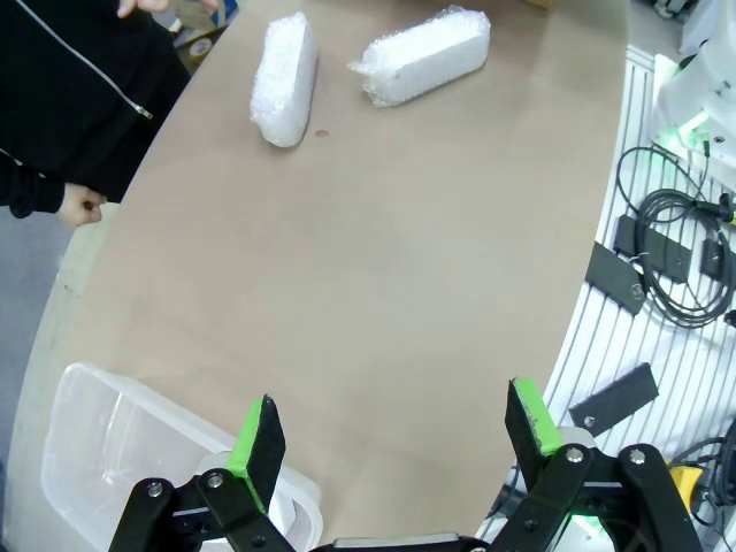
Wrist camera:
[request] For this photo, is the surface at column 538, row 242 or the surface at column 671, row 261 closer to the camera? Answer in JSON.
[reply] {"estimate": "surface at column 538, row 242"}
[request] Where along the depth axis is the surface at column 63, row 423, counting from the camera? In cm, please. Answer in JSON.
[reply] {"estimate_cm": 37.4}
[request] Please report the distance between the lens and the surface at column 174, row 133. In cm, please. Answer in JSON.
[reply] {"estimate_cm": 52.3}
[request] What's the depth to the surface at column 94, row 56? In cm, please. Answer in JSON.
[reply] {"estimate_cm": 45.3}
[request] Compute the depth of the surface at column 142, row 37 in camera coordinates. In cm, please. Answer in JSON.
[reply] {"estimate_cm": 51.2}
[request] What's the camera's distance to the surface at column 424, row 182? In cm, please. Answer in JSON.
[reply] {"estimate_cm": 47.3}
